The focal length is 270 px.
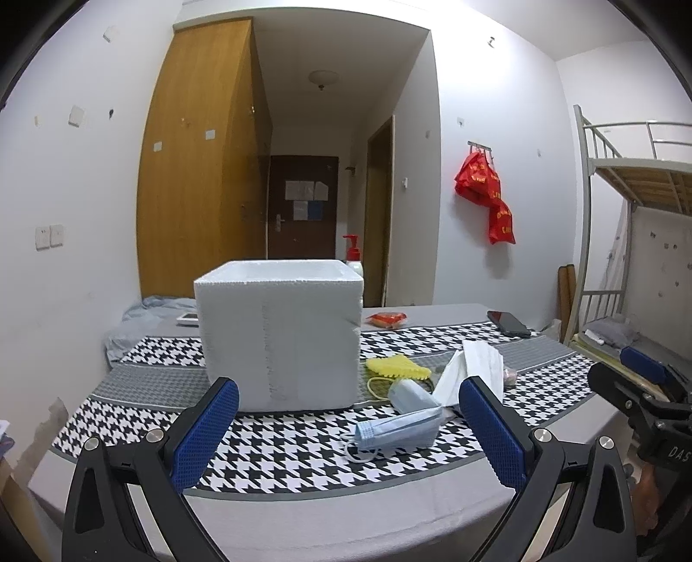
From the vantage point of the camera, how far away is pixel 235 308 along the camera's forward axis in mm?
250

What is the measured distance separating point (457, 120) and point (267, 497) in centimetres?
190.5

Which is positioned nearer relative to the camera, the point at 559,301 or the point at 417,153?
the point at 417,153

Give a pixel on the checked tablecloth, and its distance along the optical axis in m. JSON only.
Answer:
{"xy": [281, 450], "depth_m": 0.238}

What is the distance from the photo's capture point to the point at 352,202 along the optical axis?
3.58 m

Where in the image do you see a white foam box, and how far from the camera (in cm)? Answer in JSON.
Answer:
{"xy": [279, 335], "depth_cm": 26.7}

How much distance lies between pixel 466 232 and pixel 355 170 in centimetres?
238.4

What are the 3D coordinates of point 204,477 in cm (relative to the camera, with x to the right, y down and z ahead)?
(-13.5, 16.6, 18.5)

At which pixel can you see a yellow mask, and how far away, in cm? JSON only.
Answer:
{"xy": [398, 368], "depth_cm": 36.5}

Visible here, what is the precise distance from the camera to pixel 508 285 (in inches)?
66.90

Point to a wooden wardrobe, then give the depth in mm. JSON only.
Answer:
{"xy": [194, 172], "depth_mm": 1211}

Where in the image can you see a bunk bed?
[588, 216]

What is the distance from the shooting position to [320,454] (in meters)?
0.24

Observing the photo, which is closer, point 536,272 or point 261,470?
point 261,470

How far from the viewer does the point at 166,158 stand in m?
1.14

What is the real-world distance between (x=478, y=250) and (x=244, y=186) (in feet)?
6.02

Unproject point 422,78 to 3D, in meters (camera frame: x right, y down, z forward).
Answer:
(0.543, -1.626, 1.379)

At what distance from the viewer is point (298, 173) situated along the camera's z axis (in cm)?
361.6

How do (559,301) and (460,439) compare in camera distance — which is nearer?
(460,439)

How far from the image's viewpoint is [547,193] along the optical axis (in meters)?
1.58

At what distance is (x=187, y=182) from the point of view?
1.22 metres

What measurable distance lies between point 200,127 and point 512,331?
175.7 cm
